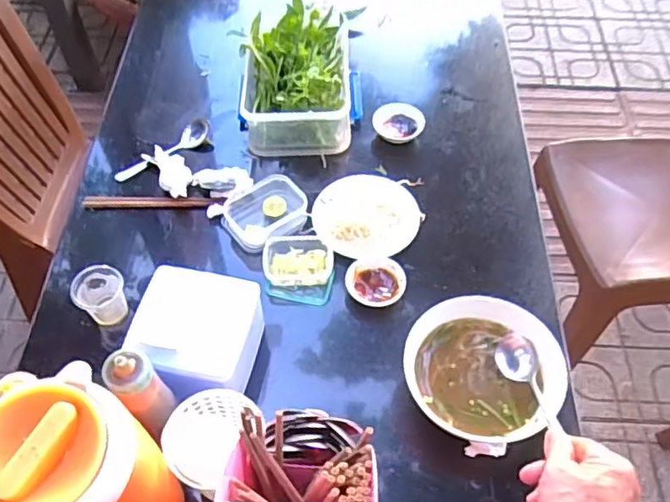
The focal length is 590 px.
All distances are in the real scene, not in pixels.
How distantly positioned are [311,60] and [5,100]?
0.577 m

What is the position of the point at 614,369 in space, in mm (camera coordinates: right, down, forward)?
(673, 289, 1438)

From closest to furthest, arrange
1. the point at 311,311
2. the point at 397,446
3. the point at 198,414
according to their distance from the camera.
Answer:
the point at 198,414
the point at 397,446
the point at 311,311

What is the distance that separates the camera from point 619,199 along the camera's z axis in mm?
1199

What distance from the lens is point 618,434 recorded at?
135.4 centimetres

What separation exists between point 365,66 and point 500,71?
22.7cm

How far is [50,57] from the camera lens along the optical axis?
188.5 centimetres

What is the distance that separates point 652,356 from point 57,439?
1426 millimetres

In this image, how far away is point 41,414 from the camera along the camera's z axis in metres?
0.436

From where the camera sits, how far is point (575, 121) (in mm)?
1891

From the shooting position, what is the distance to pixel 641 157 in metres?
1.238

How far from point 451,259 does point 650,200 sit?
0.602 metres

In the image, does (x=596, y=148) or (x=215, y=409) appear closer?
(x=215, y=409)

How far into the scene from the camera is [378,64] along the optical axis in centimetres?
105.0

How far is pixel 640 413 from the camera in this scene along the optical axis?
4.514 ft

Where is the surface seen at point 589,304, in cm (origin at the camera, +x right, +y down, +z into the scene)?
(47.6, 10.3, 112.2)

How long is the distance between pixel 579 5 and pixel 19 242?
75.70 inches

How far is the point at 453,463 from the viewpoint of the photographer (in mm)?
661

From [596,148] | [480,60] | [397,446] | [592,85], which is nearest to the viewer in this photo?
[397,446]

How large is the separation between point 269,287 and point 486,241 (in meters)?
0.309

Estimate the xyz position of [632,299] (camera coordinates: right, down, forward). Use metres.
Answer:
(0.556, 0.094, 1.126)

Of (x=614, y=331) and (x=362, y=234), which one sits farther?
(x=614, y=331)

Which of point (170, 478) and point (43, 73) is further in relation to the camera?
point (43, 73)
